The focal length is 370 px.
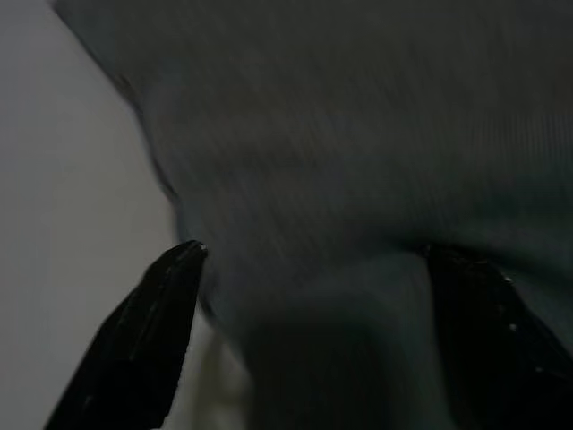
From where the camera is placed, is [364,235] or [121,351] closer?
[121,351]

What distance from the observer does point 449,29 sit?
0.11 meters

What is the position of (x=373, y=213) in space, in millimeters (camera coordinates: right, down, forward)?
(22, 0, 99)

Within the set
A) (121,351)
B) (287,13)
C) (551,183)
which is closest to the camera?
(121,351)

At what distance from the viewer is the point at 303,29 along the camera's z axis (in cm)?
12.1

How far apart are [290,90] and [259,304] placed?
65 mm

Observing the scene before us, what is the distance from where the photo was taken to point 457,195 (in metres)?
0.10

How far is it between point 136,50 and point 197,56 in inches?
1.83

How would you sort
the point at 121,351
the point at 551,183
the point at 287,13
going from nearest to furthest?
the point at 121,351, the point at 551,183, the point at 287,13

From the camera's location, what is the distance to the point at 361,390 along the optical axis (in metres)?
0.10

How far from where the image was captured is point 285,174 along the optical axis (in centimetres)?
10.5

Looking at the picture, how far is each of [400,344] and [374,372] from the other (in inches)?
0.41

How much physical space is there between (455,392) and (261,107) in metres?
0.09

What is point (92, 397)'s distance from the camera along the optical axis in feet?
0.20

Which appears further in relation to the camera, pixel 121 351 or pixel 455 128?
pixel 455 128

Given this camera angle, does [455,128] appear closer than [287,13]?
Yes

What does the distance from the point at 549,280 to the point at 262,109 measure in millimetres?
92

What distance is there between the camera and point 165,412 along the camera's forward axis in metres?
0.08

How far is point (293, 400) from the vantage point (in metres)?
0.10

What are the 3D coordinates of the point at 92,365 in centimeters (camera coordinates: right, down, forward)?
(-3.5, 2.7, 6.6)

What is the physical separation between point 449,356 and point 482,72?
0.07 metres

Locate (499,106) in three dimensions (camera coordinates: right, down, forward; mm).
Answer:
(54, -28, 96)

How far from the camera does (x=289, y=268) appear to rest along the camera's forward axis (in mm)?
106
